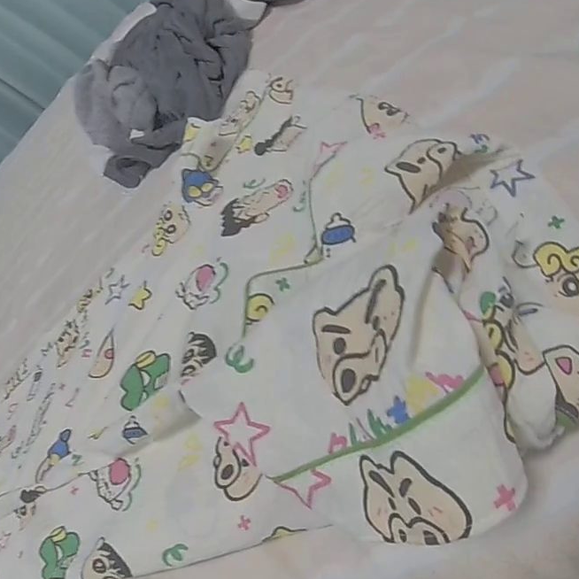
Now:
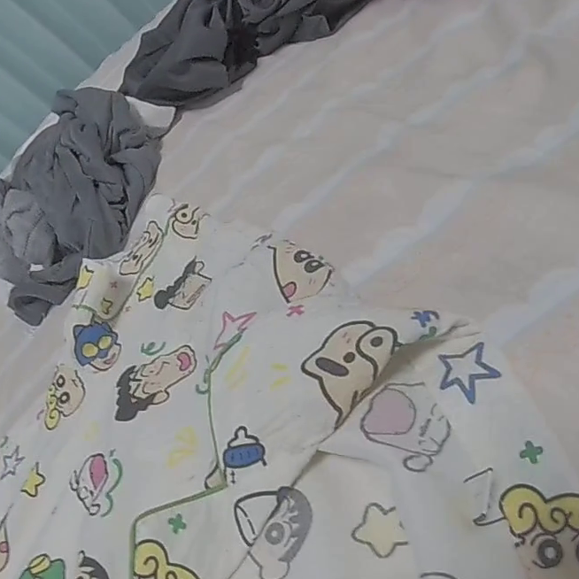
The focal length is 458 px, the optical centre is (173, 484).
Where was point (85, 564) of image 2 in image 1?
[194, 340]
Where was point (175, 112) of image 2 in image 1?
[265, 7]
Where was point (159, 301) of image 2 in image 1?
[258, 150]
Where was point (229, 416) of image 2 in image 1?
[326, 207]
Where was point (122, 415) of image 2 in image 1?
[227, 232]
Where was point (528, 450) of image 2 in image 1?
[554, 221]
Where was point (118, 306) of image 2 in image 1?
[218, 160]
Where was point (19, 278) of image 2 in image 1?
[121, 144]
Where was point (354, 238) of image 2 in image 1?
[426, 97]
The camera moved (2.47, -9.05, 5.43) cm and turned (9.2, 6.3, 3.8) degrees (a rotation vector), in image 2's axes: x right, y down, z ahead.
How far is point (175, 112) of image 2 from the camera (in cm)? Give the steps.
In image 1: (265, 7)
Lens distortion: too large to triangulate
Estimated depth ≈ 42.9 cm
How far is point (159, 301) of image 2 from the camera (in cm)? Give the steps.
In image 1: (258, 150)
Lens distortion: too large to triangulate
Estimated depth ≈ 30.3 cm
